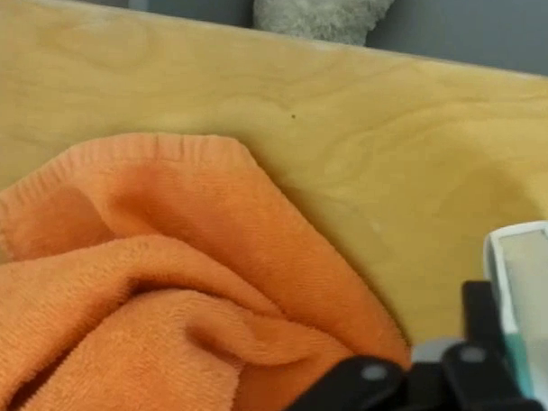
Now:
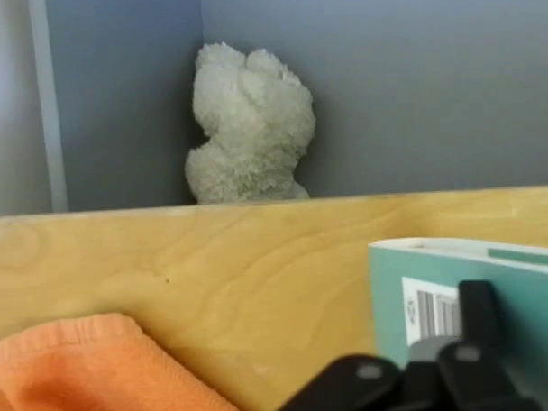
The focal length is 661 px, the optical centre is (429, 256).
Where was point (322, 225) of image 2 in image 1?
[482, 94]
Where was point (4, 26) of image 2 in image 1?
out of view
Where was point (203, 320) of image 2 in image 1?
[325, 165]
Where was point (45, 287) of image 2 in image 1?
[147, 94]
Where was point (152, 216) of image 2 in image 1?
[291, 44]
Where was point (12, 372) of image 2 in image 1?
[101, 176]
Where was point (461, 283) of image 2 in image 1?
moved
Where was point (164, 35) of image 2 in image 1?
out of view
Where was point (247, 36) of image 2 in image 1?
out of view
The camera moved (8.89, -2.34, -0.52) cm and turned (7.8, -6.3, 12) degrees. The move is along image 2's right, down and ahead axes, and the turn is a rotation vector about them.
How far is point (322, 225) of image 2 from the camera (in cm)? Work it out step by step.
Same point in image 1: (482, 94)
Lens distortion: small
Corrected for the turn = (482, 94) rotated by (-7.8, 6.3, -12) degrees = (528, 170)
Disparity in x = 528 − 322 = 206 px
Pixels from centre = 528 − 429 = 99 px
Depth = (focal length × move right − pixels from centre × move ahead) ÷ disparity = (661 × 8.89 − 99 × (-0.52)) ÷ 206 = (5876.29 − (-51.48)) ÷ 206 = 5927.77 ÷ 206 = 28.8 cm
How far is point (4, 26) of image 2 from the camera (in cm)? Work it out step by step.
Same point in image 1: out of view, so can't triangulate
Estimated depth ≈ 48.5 cm
